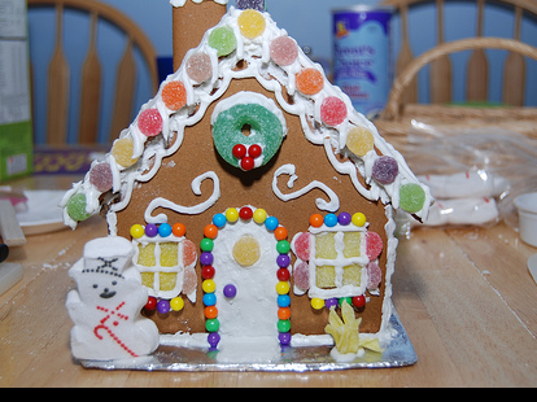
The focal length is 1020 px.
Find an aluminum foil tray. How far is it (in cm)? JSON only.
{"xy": [282, 363], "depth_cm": 59.0}
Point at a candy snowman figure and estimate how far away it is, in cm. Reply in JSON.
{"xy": [109, 304], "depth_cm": 58.8}
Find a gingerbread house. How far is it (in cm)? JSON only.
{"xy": [250, 187], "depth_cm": 61.3}
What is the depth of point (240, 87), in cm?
59.6
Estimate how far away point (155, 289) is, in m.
0.62
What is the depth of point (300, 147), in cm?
60.5
